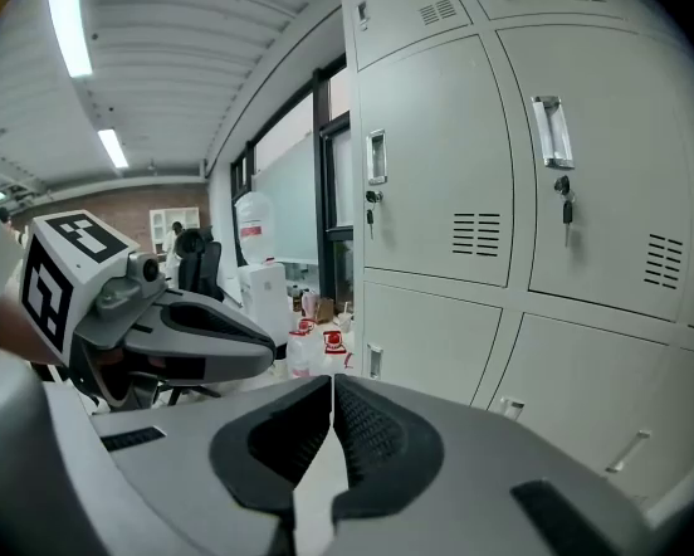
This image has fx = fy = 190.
1. How big is the depth gap between pixel (267, 116) and pixel (459, 133) (centimeters)?
168
2. The lockers at (455, 183) to pixel (470, 247), how far (centimeters)?
10
3. Depth reading at the lockers at (455, 183) (centimeters)?
26
4. What's the camera's distance to pixel (218, 340) (centimeters)?
11
5. Range to pixel (410, 201) (centimeters)?
32
6. What's the length of the vector from pixel (459, 133) to pixel (410, 201) (centimeters)?
14
